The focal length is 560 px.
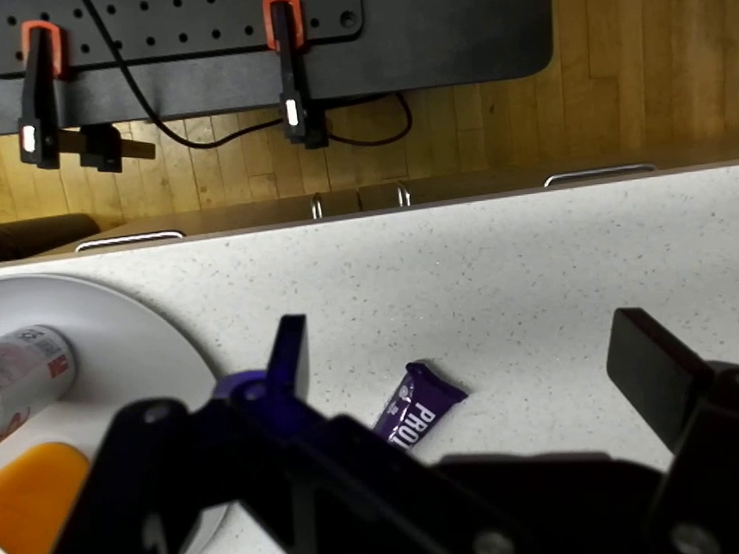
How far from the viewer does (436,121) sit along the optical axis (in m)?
1.225

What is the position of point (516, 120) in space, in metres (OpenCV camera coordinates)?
(0.321, -0.342, 1.233)

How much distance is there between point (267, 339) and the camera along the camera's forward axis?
0.412 meters

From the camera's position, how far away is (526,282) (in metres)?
0.410

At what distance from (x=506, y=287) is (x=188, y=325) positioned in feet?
0.766

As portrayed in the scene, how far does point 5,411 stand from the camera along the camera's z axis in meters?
0.321

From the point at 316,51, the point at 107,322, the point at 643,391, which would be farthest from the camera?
the point at 316,51

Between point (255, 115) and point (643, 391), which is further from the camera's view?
point (255, 115)

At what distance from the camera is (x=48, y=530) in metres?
0.352

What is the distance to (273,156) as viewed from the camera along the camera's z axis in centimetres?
122.9

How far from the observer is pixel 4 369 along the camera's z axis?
33.4cm

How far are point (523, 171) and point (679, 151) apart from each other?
0.337 m

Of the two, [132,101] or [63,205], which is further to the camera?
[63,205]

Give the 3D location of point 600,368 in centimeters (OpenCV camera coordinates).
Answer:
(17.3, 6.8, 42.7)

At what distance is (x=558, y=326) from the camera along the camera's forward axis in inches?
16.49

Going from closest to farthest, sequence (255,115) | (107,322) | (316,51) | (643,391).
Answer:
(643,391) < (107,322) < (316,51) < (255,115)

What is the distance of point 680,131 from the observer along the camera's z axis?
4.128 ft

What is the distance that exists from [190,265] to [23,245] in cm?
68.6

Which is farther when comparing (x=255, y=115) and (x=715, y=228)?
(x=255, y=115)

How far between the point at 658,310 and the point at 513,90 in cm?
91.1

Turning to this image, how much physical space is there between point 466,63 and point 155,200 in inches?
38.14

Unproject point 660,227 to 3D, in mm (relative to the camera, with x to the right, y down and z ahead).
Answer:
(207, -35, 405)

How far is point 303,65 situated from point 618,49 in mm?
1012
